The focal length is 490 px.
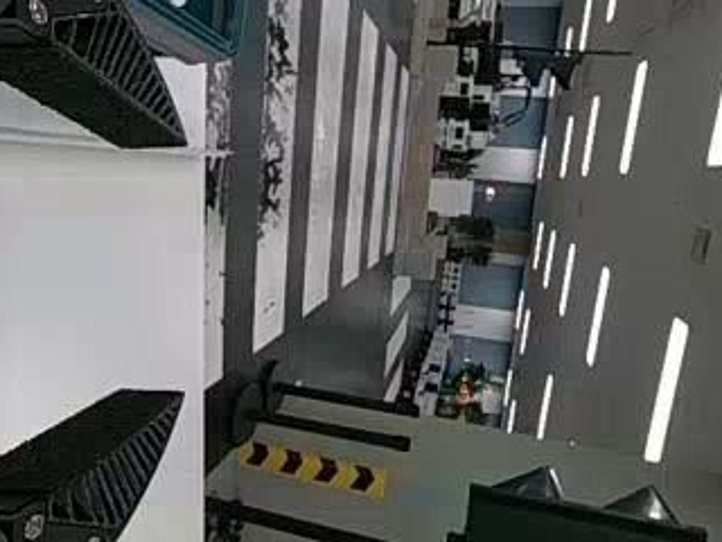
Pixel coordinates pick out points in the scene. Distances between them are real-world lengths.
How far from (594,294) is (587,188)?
83.64 inches

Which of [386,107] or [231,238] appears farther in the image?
[386,107]

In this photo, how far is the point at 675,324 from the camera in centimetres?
375.4

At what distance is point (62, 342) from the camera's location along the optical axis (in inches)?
16.72

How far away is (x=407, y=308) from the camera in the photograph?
347.26 inches

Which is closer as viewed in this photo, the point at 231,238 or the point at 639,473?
the point at 231,238

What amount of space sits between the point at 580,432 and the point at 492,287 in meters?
7.460

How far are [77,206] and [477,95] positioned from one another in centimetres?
976.4

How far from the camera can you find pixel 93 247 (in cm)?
44.6

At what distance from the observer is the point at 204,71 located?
0.572 m

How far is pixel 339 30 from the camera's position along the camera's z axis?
3.254m

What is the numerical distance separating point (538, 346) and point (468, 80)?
18.040ft

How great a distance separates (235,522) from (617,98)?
6.849 metres

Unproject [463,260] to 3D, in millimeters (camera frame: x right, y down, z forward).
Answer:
(2825, -281, 13515)

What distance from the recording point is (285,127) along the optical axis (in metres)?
2.641

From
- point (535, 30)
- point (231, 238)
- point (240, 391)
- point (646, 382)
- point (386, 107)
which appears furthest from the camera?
point (535, 30)

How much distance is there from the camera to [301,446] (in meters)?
2.636

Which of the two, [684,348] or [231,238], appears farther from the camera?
[684,348]

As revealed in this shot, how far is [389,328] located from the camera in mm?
7031

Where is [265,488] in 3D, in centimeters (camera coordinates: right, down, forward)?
(-50.1, 113.9, 254.7)

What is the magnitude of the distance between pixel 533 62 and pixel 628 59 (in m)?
1.450

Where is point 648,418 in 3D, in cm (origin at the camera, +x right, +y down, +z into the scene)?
(241.5, 124.3, 410.2)

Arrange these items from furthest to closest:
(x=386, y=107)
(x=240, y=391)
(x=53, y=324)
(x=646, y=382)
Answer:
(x=386, y=107) → (x=646, y=382) → (x=240, y=391) → (x=53, y=324)
